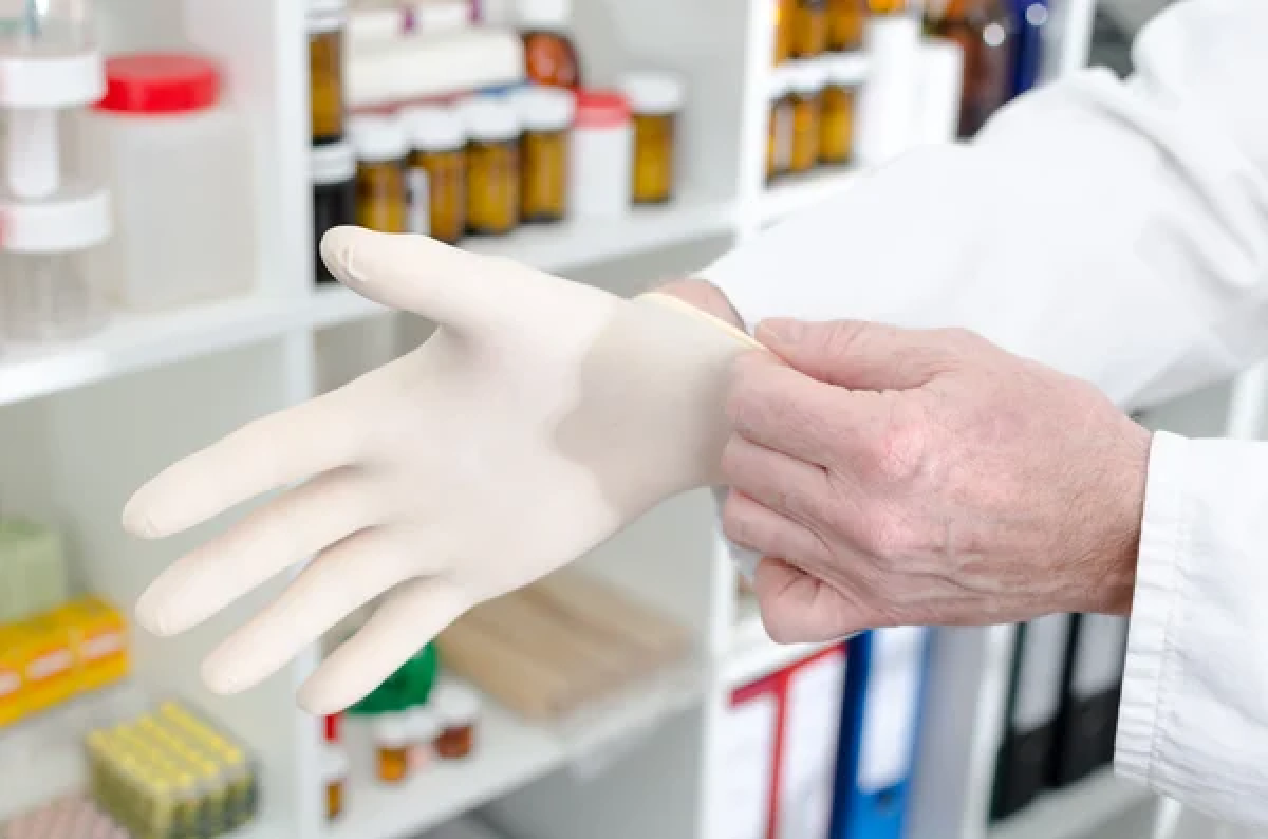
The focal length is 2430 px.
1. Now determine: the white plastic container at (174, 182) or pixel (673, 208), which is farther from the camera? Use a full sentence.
Of the two, the white plastic container at (174, 182) and pixel (673, 208), the farther is pixel (673, 208).
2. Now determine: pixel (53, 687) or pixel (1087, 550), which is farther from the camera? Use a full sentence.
Of the two, pixel (53, 687) and pixel (1087, 550), the farther is pixel (53, 687).
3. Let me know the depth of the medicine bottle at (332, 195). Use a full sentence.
The camera is separated from the medicine bottle at (332, 195) by 1.25 m.
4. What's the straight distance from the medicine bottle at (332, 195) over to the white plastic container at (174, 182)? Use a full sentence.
In the real scene, the medicine bottle at (332, 195) and the white plastic container at (174, 182) are separated by 0.09 m, point to point.
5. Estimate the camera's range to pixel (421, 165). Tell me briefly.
The z-distance from the camera to pixel (421, 165) is 1.31 m.
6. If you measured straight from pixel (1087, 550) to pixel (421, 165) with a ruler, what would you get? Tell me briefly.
Between pixel (1087, 550) and pixel (421, 165), the distance is 0.48 m.
